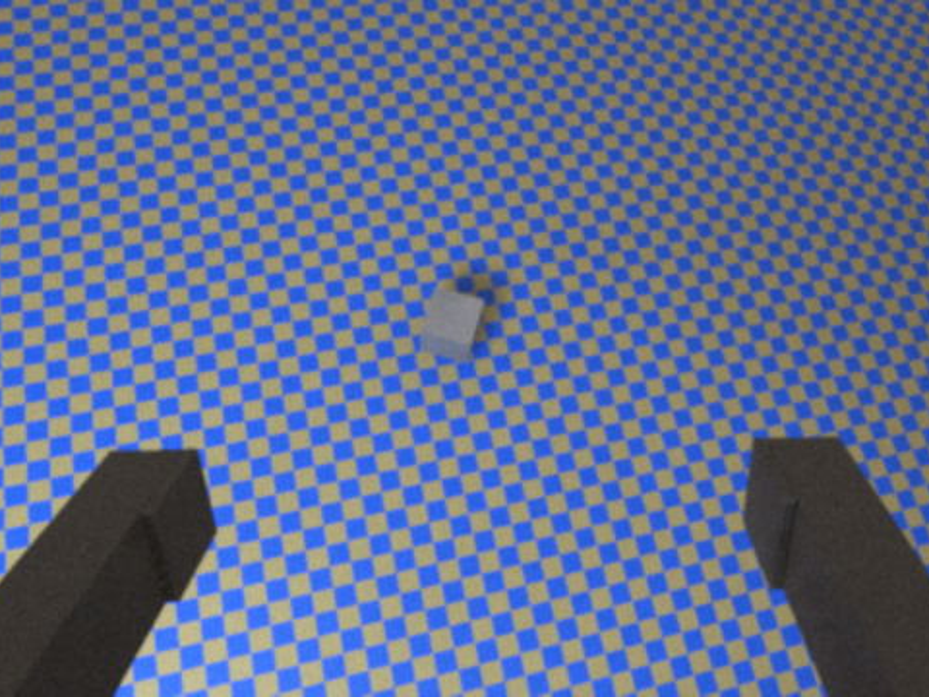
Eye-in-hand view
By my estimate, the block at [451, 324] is 37.8 cm from the camera.
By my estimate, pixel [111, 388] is 37.0 cm from the camera.
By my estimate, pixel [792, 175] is 47.0 cm from the camera.
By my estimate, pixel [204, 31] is 44.9 cm from the camera.
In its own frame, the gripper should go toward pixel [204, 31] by 17.3 cm to the left and 5.2 cm up.
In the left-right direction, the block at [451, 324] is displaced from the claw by 2.6 cm to the left.
